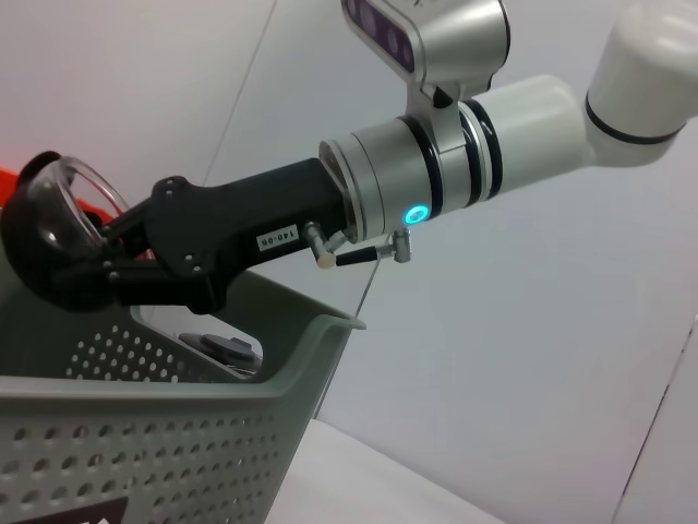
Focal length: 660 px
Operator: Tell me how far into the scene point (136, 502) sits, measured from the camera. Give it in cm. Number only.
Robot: 24.1
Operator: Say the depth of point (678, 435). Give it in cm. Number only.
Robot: 76.1
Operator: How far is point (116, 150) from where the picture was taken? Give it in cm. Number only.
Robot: 49.2
